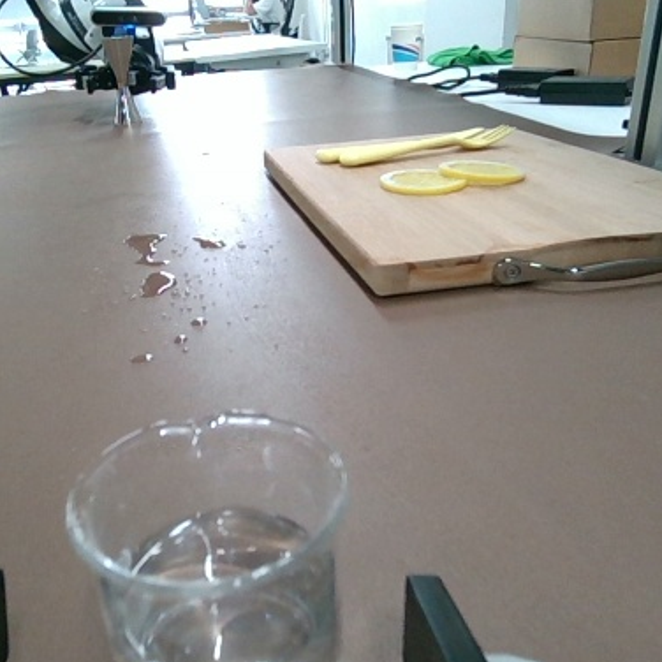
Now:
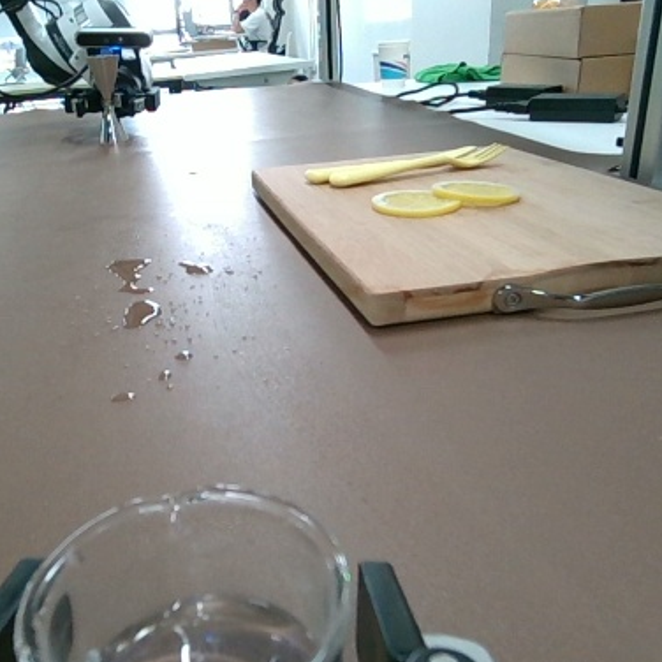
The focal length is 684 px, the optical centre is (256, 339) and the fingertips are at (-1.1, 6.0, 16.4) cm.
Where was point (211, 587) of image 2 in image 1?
[228, 502]
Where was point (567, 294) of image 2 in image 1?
[565, 268]
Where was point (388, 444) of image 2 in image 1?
[389, 401]
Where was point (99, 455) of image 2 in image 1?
[120, 408]
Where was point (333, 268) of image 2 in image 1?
[341, 242]
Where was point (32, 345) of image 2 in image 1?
[54, 312]
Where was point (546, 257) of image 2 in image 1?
[546, 233]
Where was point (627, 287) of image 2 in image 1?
[623, 261]
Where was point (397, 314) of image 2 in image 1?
[401, 285]
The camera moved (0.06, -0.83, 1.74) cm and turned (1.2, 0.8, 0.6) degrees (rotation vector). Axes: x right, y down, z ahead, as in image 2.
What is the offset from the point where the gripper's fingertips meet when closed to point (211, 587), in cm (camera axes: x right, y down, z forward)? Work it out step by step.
Same point in image 1: (228, 502)
Lens distortion: small
With the camera's turn undone = (228, 502) rotated by (-1.2, -0.8, -0.6) degrees = (220, 518)
Shift in y = 518 − 587 = -69 px
Pixels from centre = 518 − 339 = 179 px
Depth = (focal length × move down − pixels from centre × move ahead) ÷ shift = (684 × (-0.83) − 179 × 1.74) ÷ (-69) = (-567.72 − 311.46) ÷ (-69) = -879.18 ÷ (-69) = 12.7 cm
Right of the camera = (x − centre x) × depth ÷ focal length = (211 − 256) × 12.7 ÷ 684 = -0.8 cm
Down from the camera = (y − centre y) × depth ÷ focal length = (587 − 339) × 12.7 ÷ 684 = 4.6 cm
From the fingertips = (right, down, depth) − fingertips = (-0.8, 4.6, 12.7) − (-1.1, 6.0, 16.4) = (0.3, -1.4, -3.7) cm
Between the fingers? maybe
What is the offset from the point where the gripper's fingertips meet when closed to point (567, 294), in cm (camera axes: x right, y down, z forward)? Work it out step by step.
Same point in image 1: (565, 268)
Lens distortion: small
With the camera's turn undone = (565, 268) rotated by (-1.2, -0.8, -0.6) degrees = (552, 280)
Shift in x = 552 − 567 = -15 px
Pixels from centre = 552 − 256 = 296 px
Depth = (focal length × move right − pixels from centre × move ahead) ÷ shift = (684 × 0.06 − 296 × 1.74) ÷ (-15) = (41.04 − 515.04) ÷ (-15) = -474 ÷ (-15) = 31.6 cm
Right of the camera = (x − centre x) × depth ÷ focal length = (567 − 256) × 31.6 ÷ 684 = 14.4 cm
Down from the camera = (y − centre y) × depth ÷ focal length = (294 − 339) × 31.6 ÷ 684 = -2.1 cm
From the fingertips = (right, down, depth) − fingertips = (14.4, -2.1, 31.6) − (-1.1, 6.0, 16.4) = (15.5, -8.1, 15.2) cm
Between the fingers? no
